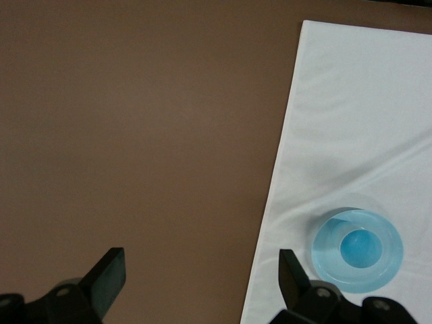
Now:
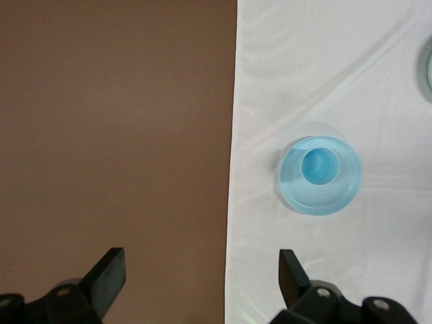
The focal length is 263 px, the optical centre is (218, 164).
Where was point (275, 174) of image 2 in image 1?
[308, 240]
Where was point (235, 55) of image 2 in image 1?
[285, 112]
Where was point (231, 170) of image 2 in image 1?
[262, 228]
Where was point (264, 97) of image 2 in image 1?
[309, 160]
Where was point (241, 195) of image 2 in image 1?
[268, 255]
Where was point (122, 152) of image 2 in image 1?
[153, 192]
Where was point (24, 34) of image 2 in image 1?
[78, 63]
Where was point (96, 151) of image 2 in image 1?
[128, 186]
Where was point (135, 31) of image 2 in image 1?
[186, 74]
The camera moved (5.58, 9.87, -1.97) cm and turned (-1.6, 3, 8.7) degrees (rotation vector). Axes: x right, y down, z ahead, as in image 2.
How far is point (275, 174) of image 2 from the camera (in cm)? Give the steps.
Match in image 1: (308, 240)
Lens distortion: small
With the camera's turn undone = (308, 240) rotated by (1.6, -3, -8.7) degrees = (302, 218)
Parallax in y = 218 - 174 = 44 px
Pixels from centre = 218 - 164 = 54 px
Depth = (focal length · move down - pixels from centre · move ahead) / parallax = (263 · 9.87 - 54 · (-1.97)) / 44 = (2595.81 - (-106.38)) / 44 = 2702.19 / 44 = 61.4 cm
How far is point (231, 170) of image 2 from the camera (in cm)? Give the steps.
Match in image 1: (262, 228)
Lens distortion: small
With the camera's turn undone = (262, 228) rotated by (1.6, -3, -8.7) degrees = (256, 214)
Parallax in y = 214 - 170 = 44 px
Pixels from centre = 214 - 164 = 50 px
Depth = (focal length · move down - pixels from centre · move ahead) / parallax = (263 · 9.87 - 50 · (-1.97)) / 44 = (2595.81 - (-98.5)) / 44 = 2694.31 / 44 = 61.2 cm
